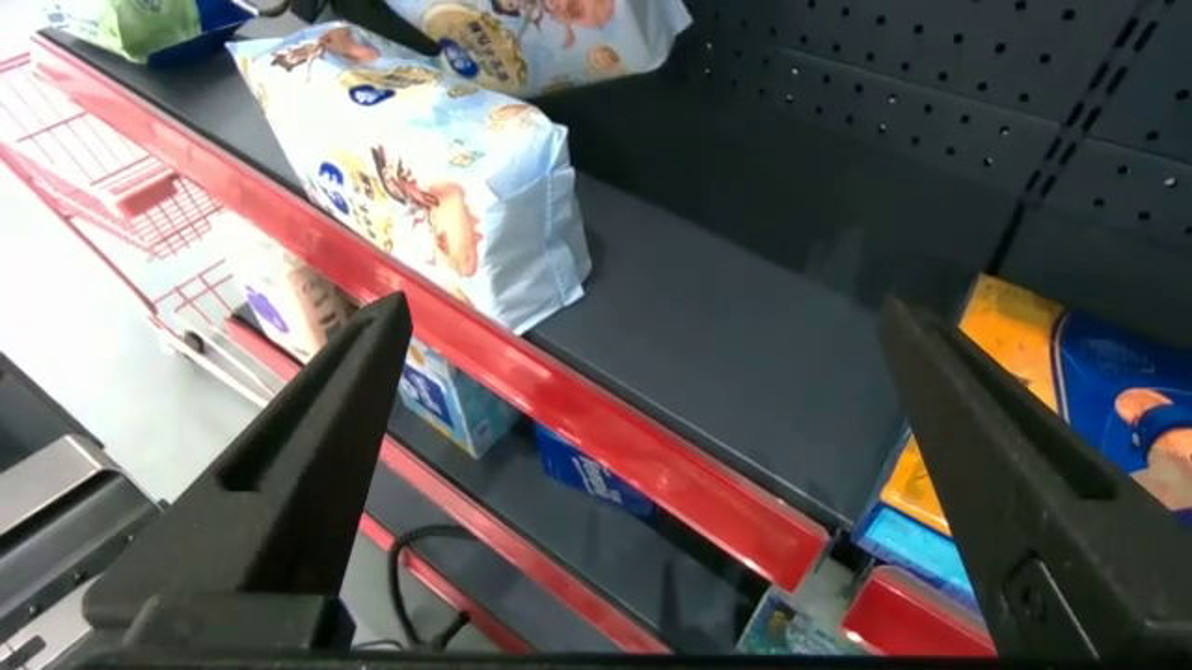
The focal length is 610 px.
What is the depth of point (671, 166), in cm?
43.9
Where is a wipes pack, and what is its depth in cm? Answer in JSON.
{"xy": [429, 159], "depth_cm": 28.5}
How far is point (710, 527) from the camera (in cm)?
30.6
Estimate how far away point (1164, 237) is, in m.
0.373
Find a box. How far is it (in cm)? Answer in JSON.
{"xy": [449, 399], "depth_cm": 66.5}
